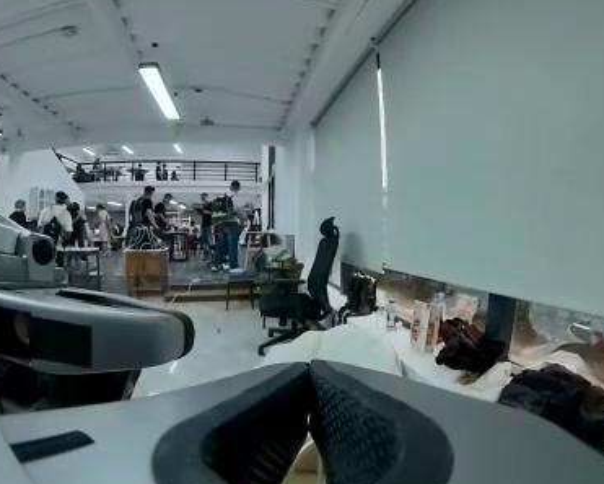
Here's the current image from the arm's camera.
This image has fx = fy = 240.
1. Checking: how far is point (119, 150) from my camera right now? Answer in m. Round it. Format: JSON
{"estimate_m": 4.1}
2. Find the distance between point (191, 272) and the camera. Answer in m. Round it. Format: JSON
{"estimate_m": 4.3}
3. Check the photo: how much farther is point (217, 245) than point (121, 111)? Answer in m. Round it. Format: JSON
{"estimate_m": 1.5}
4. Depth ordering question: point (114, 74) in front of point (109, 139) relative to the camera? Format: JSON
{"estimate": true}
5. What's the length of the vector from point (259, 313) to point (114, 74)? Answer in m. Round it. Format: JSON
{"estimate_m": 3.4}
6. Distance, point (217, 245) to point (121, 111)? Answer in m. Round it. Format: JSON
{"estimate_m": 2.7}
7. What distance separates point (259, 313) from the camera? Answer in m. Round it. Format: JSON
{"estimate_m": 3.0}
